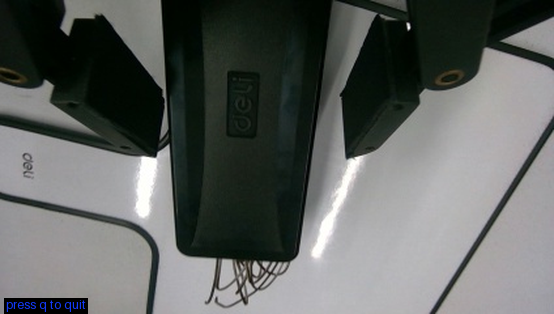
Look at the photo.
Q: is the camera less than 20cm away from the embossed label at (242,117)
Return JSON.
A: {"value": true}
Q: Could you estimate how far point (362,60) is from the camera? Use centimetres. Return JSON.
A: {"value_cm": 7.6}
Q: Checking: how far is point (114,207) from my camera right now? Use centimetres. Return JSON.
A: {"value_cm": 13.8}
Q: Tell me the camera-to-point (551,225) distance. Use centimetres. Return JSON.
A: {"value_cm": 14.9}
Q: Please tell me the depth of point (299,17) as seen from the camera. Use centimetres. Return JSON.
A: {"value_cm": 8.3}
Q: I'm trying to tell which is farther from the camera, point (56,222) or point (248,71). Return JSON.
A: {"value": "point (56,222)"}
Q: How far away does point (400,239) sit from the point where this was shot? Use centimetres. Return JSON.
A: {"value_cm": 14.7}
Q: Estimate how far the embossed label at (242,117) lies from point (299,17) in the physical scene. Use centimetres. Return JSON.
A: {"value_cm": 3.5}
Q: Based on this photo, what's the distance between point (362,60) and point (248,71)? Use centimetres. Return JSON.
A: {"value_cm": 3.4}
